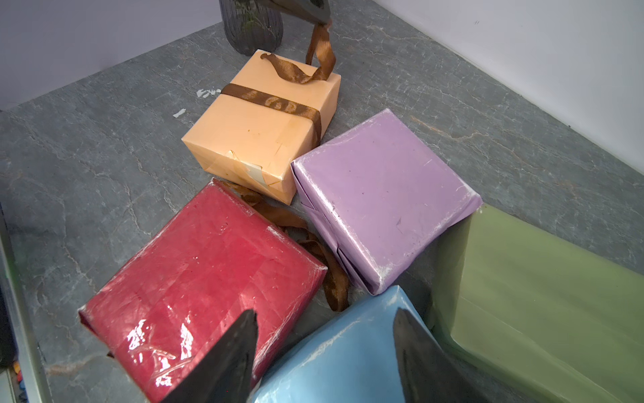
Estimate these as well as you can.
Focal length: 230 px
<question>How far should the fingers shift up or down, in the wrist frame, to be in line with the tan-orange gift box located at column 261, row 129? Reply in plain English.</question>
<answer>Looks like 3.5 cm up.</answer>
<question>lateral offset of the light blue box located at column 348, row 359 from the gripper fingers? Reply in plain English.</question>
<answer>Best guess: 1.7 cm right.</answer>
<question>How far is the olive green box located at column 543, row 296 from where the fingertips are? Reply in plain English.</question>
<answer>22.0 cm from the fingertips.</answer>
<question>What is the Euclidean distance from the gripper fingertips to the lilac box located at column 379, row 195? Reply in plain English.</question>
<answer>It's 13.7 cm.</answer>
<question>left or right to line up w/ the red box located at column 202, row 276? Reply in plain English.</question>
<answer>Confirmed: left.</answer>
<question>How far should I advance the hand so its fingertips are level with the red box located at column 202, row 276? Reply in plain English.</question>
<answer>Approx. 7.2 cm.</answer>
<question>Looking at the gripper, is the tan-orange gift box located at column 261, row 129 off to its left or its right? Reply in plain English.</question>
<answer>Confirmed: left.</answer>
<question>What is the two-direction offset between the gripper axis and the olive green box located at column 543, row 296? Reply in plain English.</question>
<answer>It's 19.1 cm right and 7.4 cm down in the gripper's frame.</answer>
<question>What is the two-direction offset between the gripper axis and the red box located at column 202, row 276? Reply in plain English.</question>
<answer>In the end effector's frame, pointing the fingers straight at the red box located at column 202, row 276 calls for a shift of 9.8 cm left and 4.7 cm down.</answer>
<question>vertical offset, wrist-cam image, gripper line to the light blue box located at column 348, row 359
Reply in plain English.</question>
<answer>8.1 cm down relative to the gripper axis.</answer>
